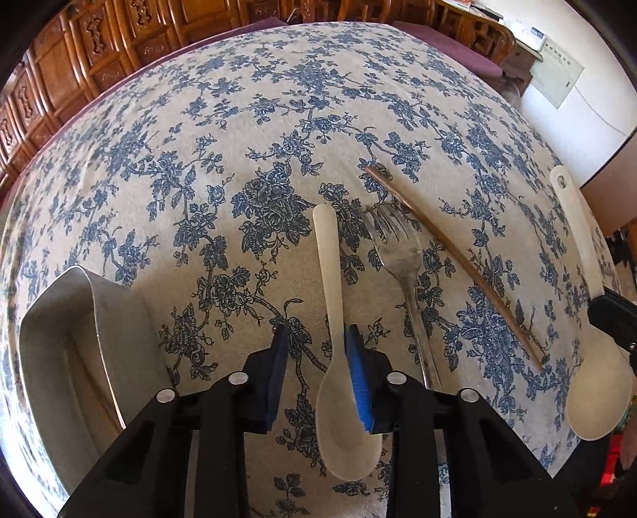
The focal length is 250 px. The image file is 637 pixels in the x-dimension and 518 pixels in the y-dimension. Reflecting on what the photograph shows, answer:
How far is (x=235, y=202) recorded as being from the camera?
0.15 meters

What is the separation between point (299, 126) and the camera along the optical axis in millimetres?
183

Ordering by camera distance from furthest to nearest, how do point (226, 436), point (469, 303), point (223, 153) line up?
point (223, 153) > point (469, 303) > point (226, 436)

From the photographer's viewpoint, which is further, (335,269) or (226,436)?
(335,269)

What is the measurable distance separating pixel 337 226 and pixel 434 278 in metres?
0.07

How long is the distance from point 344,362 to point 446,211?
0.413 feet

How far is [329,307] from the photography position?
0.13 meters

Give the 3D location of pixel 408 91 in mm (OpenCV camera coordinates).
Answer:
(104, -208, 213)

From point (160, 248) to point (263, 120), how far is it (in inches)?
5.48

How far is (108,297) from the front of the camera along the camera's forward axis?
0.300 feet

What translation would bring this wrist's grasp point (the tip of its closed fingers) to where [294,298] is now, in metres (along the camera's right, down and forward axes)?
(-0.013, -0.019, 0.006)

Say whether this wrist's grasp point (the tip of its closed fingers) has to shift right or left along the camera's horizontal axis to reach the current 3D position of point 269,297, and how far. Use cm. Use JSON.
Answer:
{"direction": "left", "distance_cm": 2.7}

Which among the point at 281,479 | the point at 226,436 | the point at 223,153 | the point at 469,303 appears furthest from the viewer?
the point at 223,153

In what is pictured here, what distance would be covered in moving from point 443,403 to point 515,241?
16.3 centimetres

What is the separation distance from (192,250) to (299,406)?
4.55 inches

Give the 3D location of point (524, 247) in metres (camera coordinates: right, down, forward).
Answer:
(0.174, -0.020, 0.151)

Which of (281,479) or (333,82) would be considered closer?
(281,479)

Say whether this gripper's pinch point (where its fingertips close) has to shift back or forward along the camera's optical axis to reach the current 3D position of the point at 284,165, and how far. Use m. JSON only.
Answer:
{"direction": "forward", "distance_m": 0.036}

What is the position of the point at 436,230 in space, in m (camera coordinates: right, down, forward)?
(0.079, -0.027, 0.149)

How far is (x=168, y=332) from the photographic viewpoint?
0.13 m

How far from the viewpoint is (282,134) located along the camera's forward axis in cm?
17.9

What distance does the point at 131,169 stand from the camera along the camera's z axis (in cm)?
17.1

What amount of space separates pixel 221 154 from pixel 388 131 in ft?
0.47

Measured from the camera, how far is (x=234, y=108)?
0.636 ft

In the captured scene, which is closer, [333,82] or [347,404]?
[347,404]

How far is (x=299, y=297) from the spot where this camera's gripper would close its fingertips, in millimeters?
23

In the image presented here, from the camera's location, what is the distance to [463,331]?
0.13m
